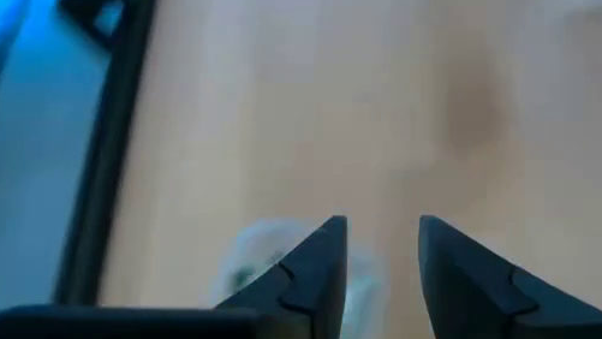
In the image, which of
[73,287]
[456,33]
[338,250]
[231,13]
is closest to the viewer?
[338,250]

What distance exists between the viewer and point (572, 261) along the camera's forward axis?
0.217m

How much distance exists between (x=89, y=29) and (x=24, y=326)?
372mm

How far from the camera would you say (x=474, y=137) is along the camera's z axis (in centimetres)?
25.6

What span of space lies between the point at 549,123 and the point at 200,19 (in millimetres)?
287

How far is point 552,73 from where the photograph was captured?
0.259m

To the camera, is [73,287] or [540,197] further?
[73,287]

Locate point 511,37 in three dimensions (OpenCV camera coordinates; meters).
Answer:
(0.157, -0.098, 0.275)

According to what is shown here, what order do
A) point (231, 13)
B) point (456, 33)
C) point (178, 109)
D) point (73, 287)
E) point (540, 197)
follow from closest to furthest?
point (540, 197) → point (73, 287) → point (456, 33) → point (178, 109) → point (231, 13)

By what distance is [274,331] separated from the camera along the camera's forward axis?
0.143 ft

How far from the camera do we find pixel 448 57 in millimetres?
281

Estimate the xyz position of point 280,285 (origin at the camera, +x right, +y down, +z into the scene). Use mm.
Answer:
(-3, 20, 68)

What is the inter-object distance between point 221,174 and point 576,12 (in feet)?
0.952

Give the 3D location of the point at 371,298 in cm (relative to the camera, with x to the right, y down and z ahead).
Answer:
(4.4, 7.9, 23.4)

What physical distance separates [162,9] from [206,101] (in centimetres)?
11.0

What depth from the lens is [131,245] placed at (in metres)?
0.278

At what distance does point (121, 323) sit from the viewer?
3.7 cm

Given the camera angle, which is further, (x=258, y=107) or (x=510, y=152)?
(x=258, y=107)

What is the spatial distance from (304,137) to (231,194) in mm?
65

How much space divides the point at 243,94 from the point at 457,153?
0.540 ft

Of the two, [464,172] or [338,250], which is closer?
[338,250]

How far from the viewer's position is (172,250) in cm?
27.1

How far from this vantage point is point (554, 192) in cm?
23.2
